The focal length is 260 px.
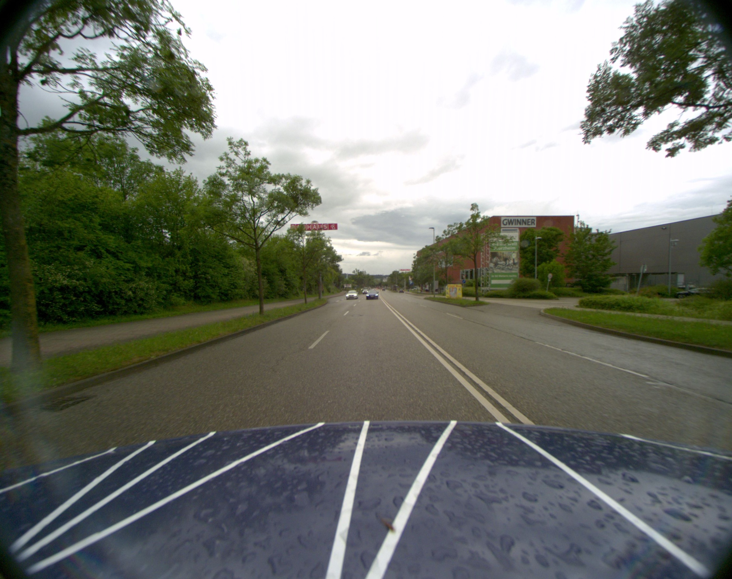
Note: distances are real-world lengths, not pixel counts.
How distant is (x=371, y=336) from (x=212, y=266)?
1810 cm

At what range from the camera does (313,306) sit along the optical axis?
23.4 meters

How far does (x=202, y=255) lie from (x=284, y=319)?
443 inches

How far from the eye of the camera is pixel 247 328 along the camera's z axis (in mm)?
10861

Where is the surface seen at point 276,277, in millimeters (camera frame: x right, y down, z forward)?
(-11537, -1869, 32534)

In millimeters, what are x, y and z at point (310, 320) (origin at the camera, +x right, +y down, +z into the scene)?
(-3296, 1590, 14811)

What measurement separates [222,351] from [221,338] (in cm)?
143

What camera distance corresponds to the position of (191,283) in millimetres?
19135

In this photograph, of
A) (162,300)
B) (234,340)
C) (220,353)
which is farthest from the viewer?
(162,300)

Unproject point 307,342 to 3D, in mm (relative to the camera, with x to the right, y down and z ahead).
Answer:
(-1989, 1655, 8532)

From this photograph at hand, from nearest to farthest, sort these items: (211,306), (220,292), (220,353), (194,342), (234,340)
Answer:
(220,353), (194,342), (234,340), (211,306), (220,292)

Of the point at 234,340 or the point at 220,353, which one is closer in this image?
the point at 220,353

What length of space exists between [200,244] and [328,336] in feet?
58.6

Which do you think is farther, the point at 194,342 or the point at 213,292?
the point at 213,292

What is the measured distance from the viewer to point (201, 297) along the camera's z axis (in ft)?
66.0

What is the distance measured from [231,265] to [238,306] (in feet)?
12.5

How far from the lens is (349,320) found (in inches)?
548

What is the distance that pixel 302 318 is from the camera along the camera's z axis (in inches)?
626

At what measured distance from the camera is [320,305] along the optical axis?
25.7 m

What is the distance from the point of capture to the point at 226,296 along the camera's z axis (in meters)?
23.2

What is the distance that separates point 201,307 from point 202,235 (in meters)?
5.98

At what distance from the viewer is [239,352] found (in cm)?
742

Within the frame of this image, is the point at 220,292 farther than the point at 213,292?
Yes
